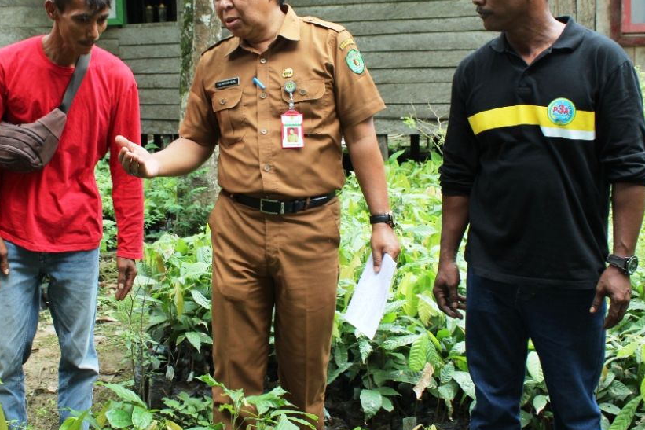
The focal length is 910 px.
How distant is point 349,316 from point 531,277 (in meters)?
0.68

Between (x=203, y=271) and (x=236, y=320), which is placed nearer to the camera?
(x=236, y=320)

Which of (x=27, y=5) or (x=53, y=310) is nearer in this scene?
(x=53, y=310)

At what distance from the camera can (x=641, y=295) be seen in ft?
15.3

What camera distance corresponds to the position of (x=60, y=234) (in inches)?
138

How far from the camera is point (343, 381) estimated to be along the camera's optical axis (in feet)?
14.1

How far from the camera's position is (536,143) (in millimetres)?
2947

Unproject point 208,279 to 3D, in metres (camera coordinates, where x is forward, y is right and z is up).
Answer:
(4.70, -0.59, -0.33)

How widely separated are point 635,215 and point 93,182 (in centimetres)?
207

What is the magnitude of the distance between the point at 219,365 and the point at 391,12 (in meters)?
8.27

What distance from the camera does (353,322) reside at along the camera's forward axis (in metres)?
3.30

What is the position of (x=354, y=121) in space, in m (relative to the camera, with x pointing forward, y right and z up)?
(3.35, 0.12, 0.34)

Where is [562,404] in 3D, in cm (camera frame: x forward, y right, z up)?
(306, 79, -63)

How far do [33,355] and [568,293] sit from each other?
12.1 ft

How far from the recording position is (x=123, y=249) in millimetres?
3732

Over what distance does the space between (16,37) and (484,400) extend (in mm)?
9689

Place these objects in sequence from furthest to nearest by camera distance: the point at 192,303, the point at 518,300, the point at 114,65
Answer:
the point at 192,303 → the point at 114,65 → the point at 518,300

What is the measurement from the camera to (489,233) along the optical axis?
308 centimetres

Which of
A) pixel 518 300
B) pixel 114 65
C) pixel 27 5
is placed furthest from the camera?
pixel 27 5

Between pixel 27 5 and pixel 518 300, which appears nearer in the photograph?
pixel 518 300

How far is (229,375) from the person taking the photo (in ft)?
11.3

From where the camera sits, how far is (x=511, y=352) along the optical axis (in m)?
3.17

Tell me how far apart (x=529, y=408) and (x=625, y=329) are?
0.76 m
